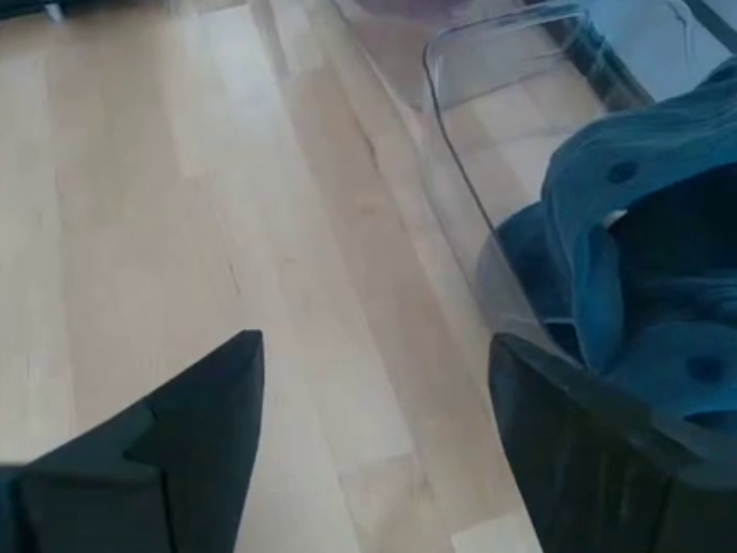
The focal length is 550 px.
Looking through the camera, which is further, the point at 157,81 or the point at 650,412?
the point at 157,81

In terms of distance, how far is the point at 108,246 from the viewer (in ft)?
1.258

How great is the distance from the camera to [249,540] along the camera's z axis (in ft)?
0.973

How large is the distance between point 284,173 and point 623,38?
28.2cm

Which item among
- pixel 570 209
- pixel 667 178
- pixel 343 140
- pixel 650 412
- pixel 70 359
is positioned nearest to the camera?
pixel 650 412

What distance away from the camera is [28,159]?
421 mm

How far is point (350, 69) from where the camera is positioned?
0.474 metres

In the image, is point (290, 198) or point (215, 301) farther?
point (290, 198)

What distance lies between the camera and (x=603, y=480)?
0.073 m

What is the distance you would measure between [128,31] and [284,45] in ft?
0.484

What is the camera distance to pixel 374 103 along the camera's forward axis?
45.4 cm

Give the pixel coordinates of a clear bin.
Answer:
[499,229]

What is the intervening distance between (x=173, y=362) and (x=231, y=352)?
27.1 centimetres

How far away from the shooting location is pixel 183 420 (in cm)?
6.8

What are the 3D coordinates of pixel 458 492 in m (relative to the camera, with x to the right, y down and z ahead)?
(0.049, 0.120, 0.313)

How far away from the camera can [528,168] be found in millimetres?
423

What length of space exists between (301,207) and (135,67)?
21.6cm

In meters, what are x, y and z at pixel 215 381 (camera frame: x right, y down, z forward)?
(-0.023, 0.016, 0.081)
